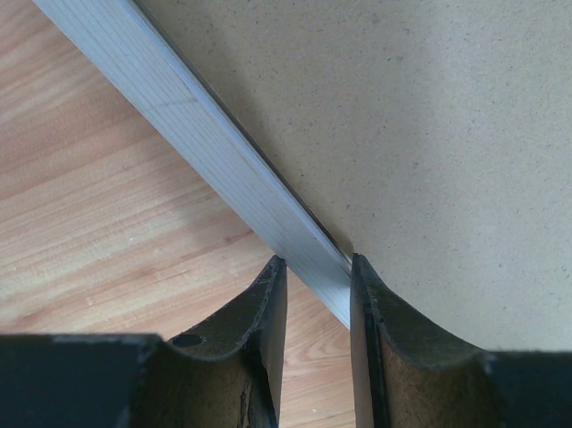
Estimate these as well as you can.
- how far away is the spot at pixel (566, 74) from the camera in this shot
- 0.122 metres
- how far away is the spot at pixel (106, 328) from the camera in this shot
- 0.180 metres
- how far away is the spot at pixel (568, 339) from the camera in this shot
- 0.198 metres
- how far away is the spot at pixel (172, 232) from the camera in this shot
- 0.155 metres
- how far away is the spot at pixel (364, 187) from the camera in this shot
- 0.147 metres
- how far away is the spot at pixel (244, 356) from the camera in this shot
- 0.062 metres
